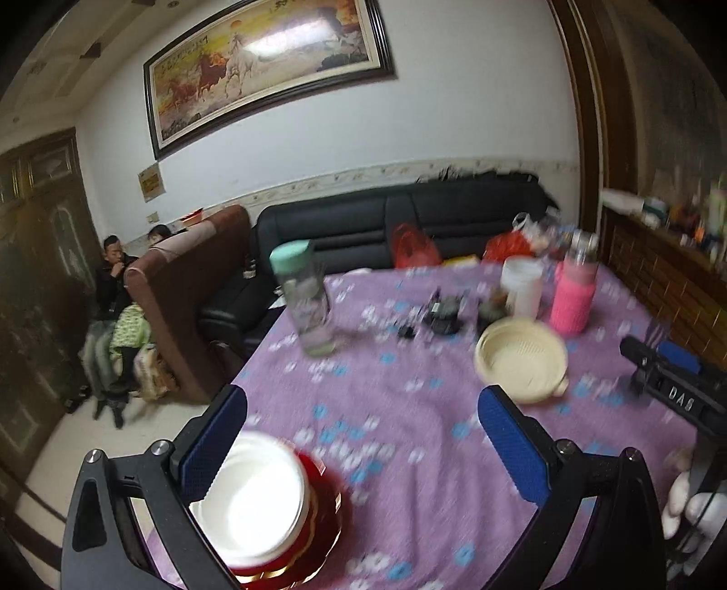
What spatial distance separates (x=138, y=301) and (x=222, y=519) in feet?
4.23

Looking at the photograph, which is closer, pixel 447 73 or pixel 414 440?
pixel 414 440

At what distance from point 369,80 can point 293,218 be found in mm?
990

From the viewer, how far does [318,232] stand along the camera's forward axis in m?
1.56

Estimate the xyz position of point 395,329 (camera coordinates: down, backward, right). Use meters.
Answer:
(0.048, -0.549, 0.062)

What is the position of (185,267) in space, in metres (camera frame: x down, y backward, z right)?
(-0.192, -1.199, -0.901)

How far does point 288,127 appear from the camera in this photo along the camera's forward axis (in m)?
1.48

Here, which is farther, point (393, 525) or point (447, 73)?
point (447, 73)

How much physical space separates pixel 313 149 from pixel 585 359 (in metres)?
1.75

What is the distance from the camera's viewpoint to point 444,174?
1499 mm

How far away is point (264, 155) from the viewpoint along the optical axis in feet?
5.21

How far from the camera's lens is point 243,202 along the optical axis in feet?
5.83

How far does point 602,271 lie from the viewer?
0.57m

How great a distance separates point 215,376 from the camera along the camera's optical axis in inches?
56.22

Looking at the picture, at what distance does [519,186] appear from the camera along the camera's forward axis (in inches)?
51.27

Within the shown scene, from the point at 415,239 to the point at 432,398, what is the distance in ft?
2.47

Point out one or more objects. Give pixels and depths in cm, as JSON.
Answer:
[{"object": "red plates", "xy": [326, 512], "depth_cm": 21.8}]

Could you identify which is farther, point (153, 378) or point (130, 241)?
point (130, 241)
